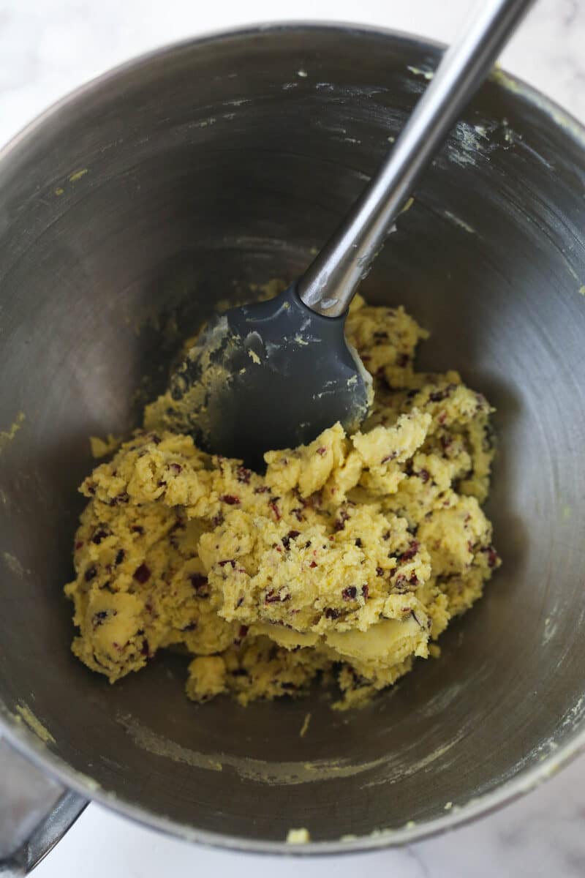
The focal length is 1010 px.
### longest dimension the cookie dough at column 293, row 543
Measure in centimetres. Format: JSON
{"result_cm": 14.6}

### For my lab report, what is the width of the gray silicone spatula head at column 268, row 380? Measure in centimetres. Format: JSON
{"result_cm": 6.5}

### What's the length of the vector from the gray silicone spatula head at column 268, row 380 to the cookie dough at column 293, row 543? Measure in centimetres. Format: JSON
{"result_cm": 5.5}

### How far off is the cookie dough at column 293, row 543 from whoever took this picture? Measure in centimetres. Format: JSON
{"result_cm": 31.5}

